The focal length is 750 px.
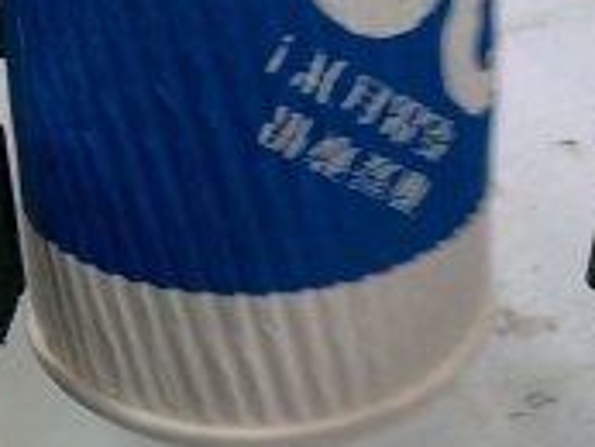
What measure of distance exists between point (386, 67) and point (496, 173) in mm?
247

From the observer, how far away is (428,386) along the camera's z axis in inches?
4.08

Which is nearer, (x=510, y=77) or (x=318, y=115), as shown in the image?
(x=318, y=115)

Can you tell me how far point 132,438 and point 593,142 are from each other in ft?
0.768

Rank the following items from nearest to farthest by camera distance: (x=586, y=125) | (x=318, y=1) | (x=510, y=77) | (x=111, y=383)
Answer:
(x=318, y=1), (x=111, y=383), (x=586, y=125), (x=510, y=77)

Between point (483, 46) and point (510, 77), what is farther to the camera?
point (510, 77)

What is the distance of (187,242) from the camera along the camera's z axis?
8.8cm

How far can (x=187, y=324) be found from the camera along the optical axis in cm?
9.3

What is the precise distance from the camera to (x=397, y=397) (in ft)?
0.332

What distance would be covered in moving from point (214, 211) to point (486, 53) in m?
0.040

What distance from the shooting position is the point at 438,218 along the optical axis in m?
0.096

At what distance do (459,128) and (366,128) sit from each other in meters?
0.014

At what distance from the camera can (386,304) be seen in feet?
0.314

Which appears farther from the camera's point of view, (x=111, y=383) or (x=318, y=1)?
(x=111, y=383)

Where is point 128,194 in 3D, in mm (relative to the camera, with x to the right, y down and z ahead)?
(-20, -4, 88)

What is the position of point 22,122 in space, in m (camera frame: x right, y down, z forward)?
(-0.036, -0.013, 0.095)

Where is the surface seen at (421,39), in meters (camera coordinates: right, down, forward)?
(0.014, -0.021, 0.085)

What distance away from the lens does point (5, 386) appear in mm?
237

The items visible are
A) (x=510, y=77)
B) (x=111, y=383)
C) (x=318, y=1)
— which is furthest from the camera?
(x=510, y=77)

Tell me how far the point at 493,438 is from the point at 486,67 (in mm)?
149

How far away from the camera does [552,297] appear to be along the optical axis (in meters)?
0.260

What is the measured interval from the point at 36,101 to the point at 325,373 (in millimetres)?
50

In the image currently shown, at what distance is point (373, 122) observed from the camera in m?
0.086
